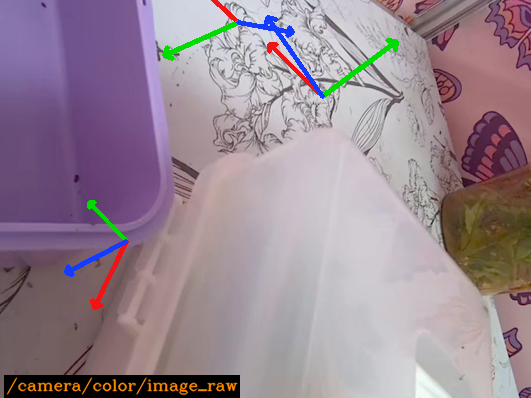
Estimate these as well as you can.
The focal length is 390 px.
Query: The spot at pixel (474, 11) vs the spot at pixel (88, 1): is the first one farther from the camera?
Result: yes
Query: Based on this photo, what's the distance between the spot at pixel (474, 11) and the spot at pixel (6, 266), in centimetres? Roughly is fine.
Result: 72
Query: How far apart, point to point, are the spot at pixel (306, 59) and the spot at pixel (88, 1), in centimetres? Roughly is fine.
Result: 24
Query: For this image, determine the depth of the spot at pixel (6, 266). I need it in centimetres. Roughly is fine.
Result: 16
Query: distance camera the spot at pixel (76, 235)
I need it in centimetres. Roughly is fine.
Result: 12
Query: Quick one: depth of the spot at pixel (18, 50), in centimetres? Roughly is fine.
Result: 20
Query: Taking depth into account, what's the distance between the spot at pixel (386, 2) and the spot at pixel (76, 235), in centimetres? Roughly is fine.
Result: 64
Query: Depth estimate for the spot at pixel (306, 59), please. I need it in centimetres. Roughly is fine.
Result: 40
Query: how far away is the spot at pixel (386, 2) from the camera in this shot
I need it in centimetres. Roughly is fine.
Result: 64
